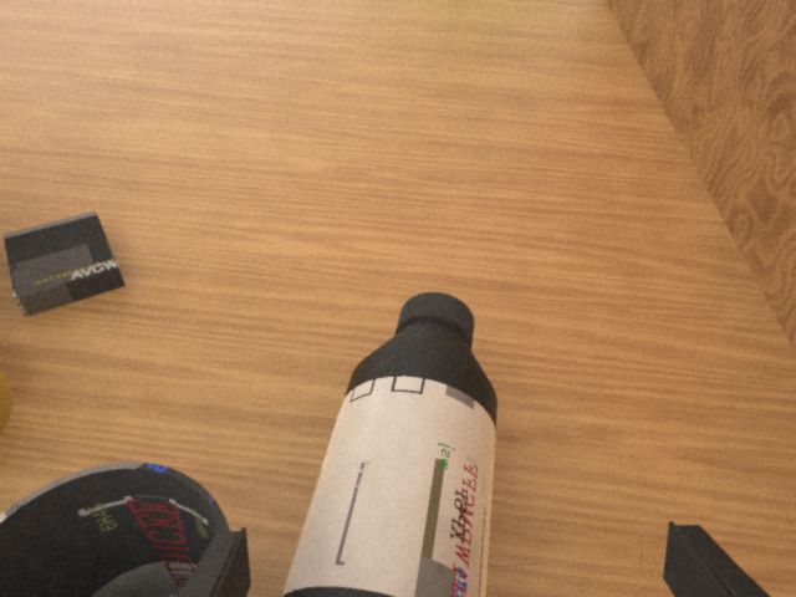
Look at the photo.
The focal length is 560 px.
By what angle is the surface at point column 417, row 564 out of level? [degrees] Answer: 15
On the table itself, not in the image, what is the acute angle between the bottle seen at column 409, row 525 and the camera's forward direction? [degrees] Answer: 9
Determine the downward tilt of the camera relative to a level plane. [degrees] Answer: 43
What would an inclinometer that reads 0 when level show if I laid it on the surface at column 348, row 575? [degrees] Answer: 16
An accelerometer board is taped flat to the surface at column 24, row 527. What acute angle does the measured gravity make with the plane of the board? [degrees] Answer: 4
